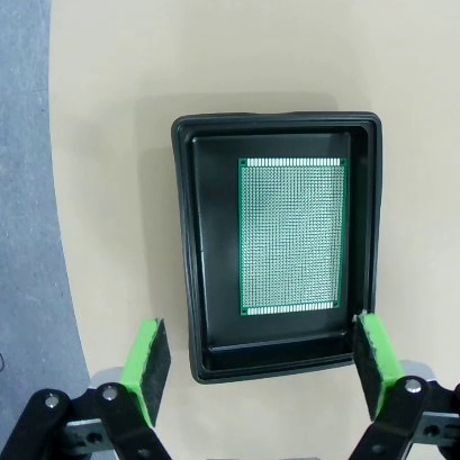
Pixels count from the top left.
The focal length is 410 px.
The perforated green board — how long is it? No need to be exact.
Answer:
12 cm
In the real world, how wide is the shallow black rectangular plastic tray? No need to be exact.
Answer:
13 cm
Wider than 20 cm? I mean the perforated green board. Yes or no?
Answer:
No
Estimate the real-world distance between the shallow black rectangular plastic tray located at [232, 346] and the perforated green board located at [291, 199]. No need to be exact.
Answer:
13 cm
